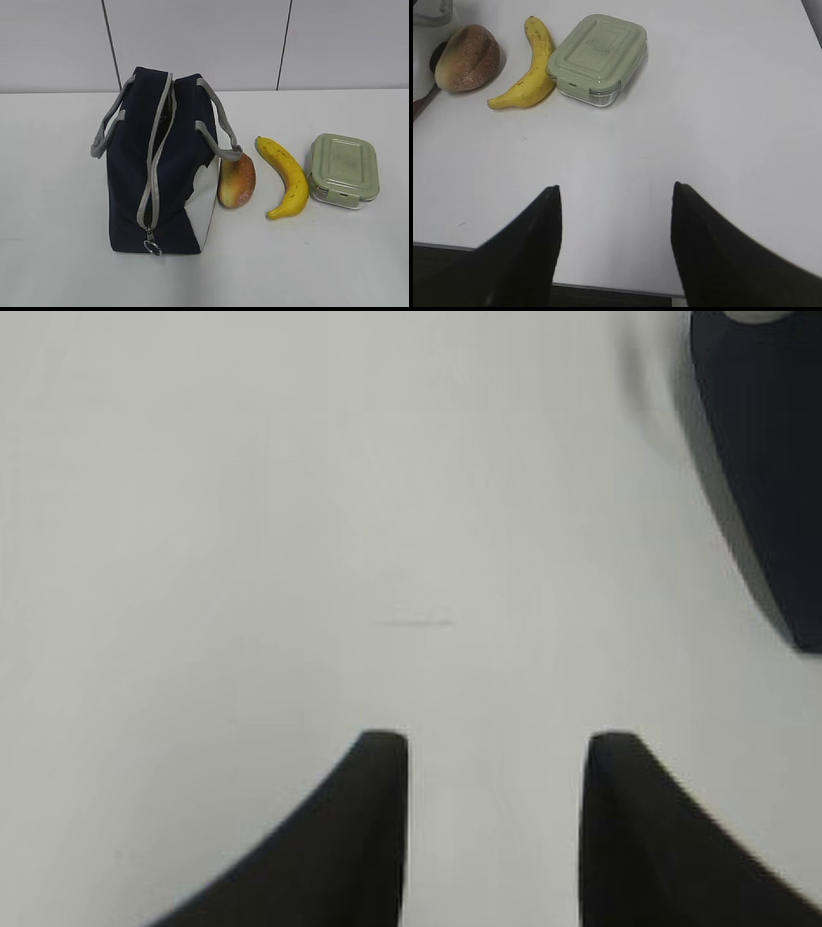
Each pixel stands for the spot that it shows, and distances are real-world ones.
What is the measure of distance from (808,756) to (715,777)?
0.128 feet

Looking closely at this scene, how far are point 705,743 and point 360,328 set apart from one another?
0.290 meters

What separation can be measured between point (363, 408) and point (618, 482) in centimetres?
13.6

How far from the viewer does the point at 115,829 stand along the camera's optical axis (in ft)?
1.233

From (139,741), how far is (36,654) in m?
0.060

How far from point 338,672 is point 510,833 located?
0.101 meters

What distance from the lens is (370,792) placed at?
0.098m

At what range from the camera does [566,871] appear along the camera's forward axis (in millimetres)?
358

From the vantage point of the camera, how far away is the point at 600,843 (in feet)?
0.348

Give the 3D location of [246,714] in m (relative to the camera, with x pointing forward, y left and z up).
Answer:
(0.404, 0.067, -0.039)

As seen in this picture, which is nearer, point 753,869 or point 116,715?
point 753,869

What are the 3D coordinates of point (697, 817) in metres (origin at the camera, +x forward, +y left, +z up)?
(0.094, -0.028, -0.020)

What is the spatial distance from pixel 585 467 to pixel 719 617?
104 millimetres

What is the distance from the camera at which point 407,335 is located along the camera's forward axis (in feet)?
1.722

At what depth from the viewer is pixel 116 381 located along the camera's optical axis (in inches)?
19.41

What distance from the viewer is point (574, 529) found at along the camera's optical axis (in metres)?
0.453

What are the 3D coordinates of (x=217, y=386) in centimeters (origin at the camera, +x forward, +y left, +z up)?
(49.7, 9.8, 11.8)

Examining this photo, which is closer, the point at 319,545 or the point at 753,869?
the point at 753,869

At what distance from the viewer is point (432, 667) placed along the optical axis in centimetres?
41.8

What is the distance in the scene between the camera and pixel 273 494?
46.5 centimetres
